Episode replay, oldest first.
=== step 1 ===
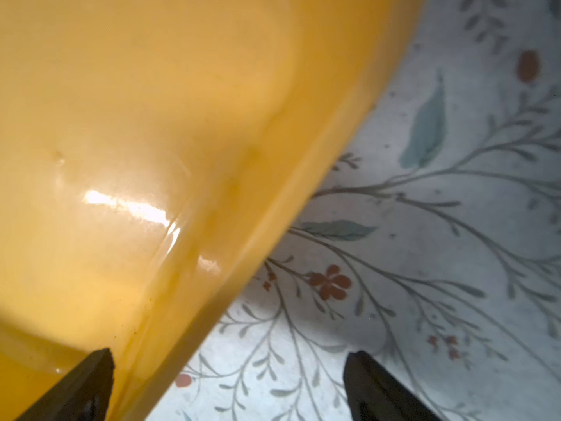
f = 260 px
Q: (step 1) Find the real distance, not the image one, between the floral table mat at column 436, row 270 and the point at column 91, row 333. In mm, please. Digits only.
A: 157
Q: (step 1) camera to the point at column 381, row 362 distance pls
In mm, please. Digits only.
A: 113
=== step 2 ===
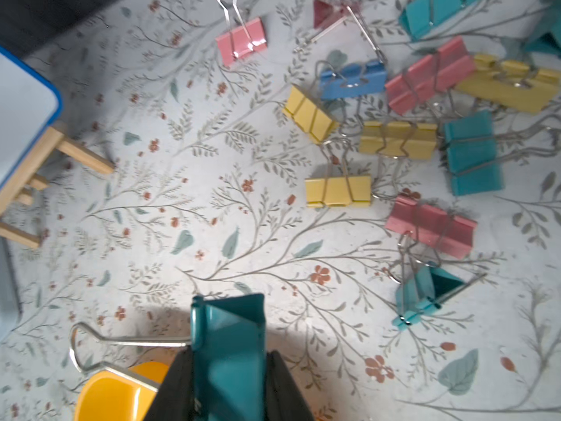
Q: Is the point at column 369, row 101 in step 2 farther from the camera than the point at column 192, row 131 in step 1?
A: Yep.
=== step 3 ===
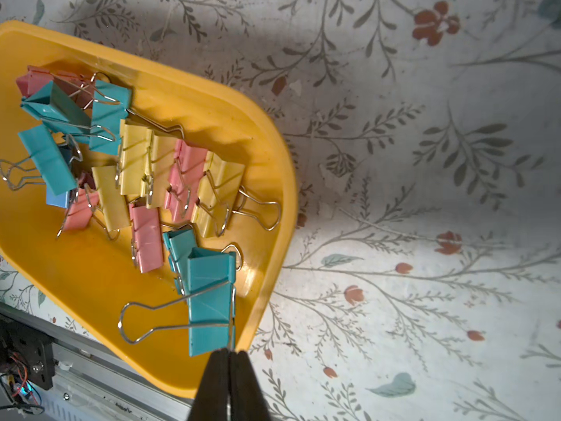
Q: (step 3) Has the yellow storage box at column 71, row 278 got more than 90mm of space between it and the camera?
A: Yep.
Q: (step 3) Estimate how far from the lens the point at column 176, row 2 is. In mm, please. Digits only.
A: 177
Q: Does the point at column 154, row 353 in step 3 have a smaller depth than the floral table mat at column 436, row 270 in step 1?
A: Nope.
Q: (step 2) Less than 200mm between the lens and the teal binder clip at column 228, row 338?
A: Yep.
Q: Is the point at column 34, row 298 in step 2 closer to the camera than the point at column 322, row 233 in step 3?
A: Nope.
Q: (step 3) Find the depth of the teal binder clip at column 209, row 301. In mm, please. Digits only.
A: 154
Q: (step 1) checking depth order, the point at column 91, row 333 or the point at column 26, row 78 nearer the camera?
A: point at column 26, row 78
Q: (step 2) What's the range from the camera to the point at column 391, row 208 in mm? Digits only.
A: 235
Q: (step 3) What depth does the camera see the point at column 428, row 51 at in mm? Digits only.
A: 151
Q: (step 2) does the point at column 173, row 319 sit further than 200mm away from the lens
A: Yep.
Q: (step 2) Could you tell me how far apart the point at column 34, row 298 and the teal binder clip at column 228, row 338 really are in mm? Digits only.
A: 451
